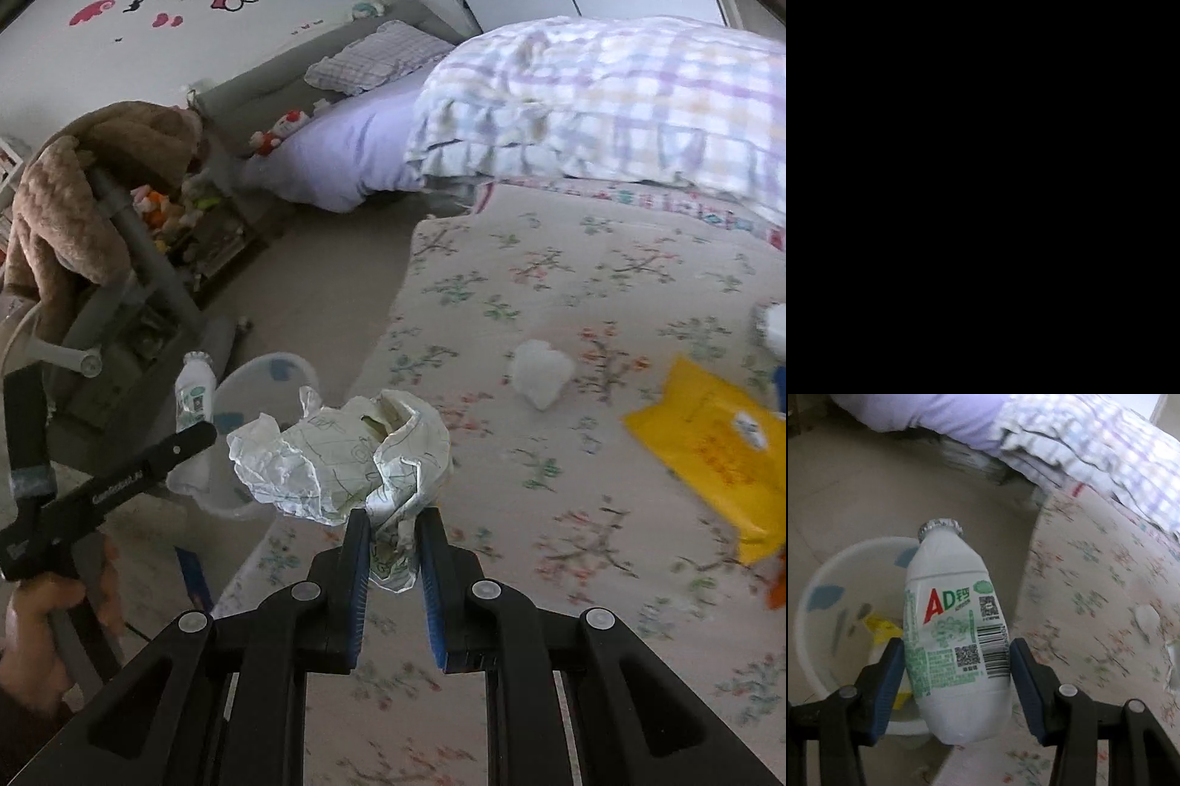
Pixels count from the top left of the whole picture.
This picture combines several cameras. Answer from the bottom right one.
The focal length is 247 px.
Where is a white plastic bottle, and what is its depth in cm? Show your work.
Location: (955, 627)
Opposite edges: (903, 636), (1006, 625)
Size in pixels = sqrt((1006 - 903)**2 + (636 - 625)**2) = 104 px
Real size ~ 5.0 cm
Distance from the camera = focal length * real size / size in pixels = 247 * 5.0 / 104 = 11.9 cm
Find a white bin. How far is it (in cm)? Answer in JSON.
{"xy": [819, 619], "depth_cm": 21.6}
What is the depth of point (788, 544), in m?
0.591
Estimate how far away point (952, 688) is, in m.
0.101
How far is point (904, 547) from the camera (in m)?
0.254
